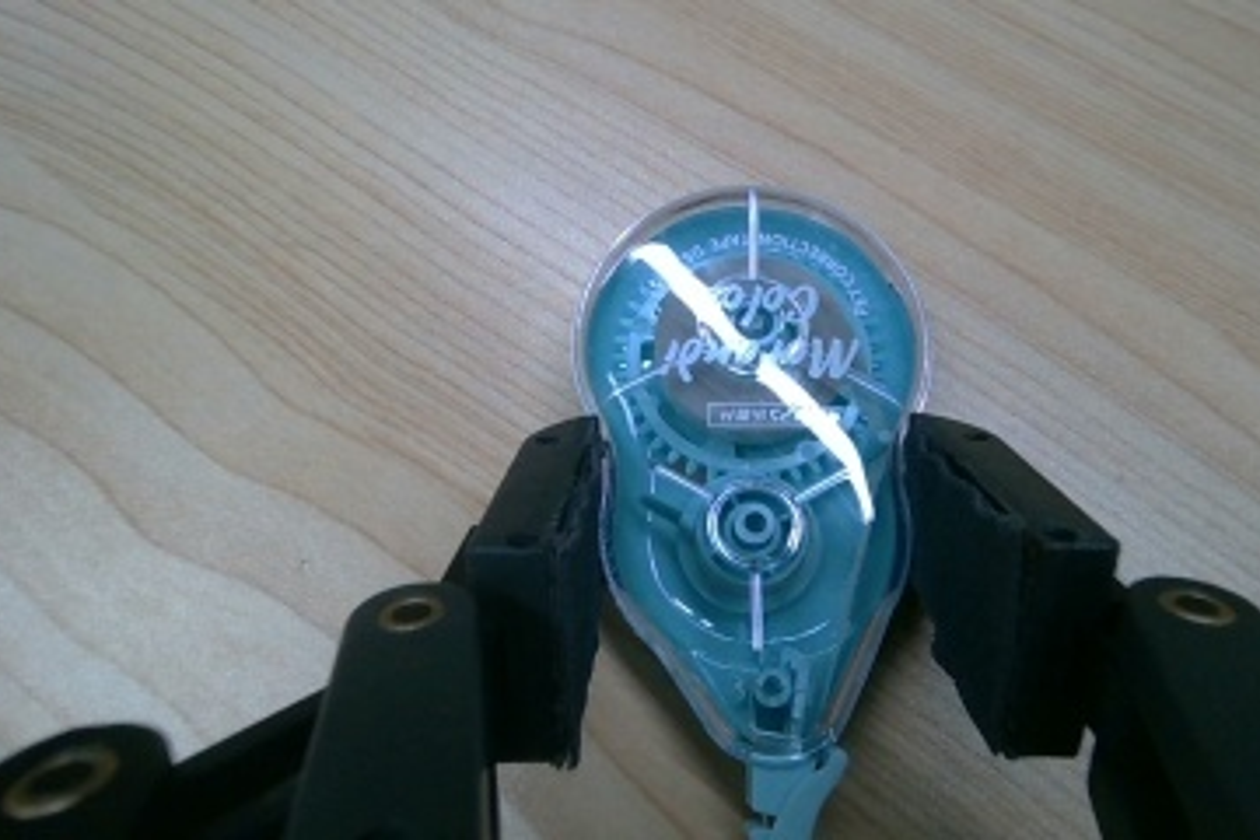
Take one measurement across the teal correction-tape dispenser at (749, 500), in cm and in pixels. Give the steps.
True span ≈ 7.5 cm
Edges: (749, 190), (749, 764)
Span in pixels = 764 − 190 = 574 px
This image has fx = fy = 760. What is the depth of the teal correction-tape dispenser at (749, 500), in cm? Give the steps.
Distance = focal length × true span / span in pixels = 760 × 7.5 / 574 = 9.9 cm
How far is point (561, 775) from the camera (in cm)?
10.0
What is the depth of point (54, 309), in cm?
12.7
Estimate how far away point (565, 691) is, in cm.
7.1
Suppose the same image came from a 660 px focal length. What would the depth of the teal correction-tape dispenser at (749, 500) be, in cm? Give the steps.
Distance = focal length × true span / span in pixels = 660 × 7.5 / 574 = 8.6 cm
